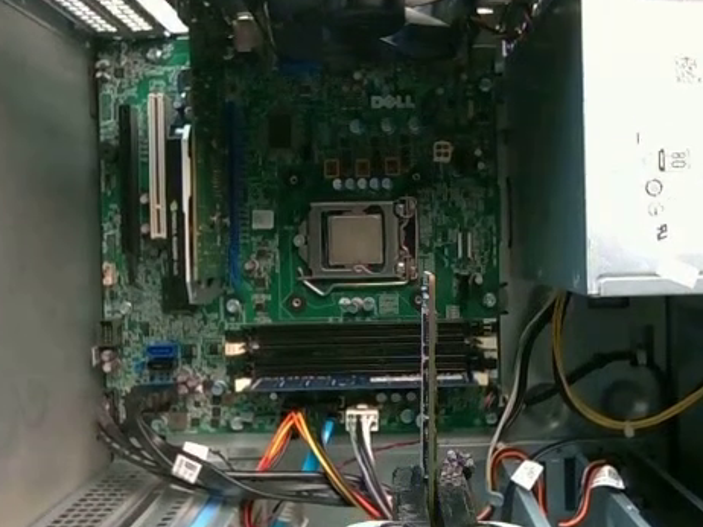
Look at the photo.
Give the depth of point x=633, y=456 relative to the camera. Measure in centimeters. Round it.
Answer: I'd say 36 centimeters.
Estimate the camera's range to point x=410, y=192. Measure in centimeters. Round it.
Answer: Roughly 37 centimeters from the viewpoint.
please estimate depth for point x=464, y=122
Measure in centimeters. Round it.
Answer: 37 centimeters or so.
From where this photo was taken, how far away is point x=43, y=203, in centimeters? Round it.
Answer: Roughly 33 centimeters.
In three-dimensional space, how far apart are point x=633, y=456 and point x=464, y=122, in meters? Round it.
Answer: Approximately 0.23 meters.
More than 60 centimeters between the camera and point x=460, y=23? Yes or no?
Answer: No.
